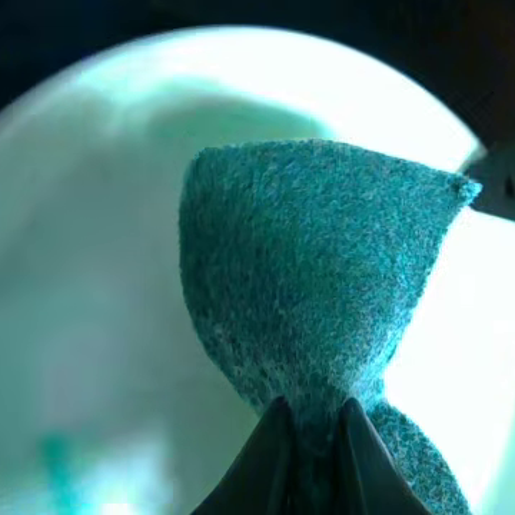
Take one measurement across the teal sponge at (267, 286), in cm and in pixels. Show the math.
Actual span ≈ 5.1 cm
Endpoints: (180, 247), (395, 345)
Span in pixels = √((395 − 180)² + (345 − 247)²) = 236 px
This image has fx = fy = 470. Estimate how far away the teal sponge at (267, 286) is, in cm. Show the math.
Depth = focal length × actual span / span in pixels = 470 × 5.1 / 236 = 10.2 cm
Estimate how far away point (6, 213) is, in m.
0.113
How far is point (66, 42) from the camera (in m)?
0.127
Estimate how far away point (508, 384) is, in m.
0.173
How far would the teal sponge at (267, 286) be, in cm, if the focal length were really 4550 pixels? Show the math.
Depth = focal length × actual span / span in pixels = 4550 × 5.1 / 236 = 98.3 cm
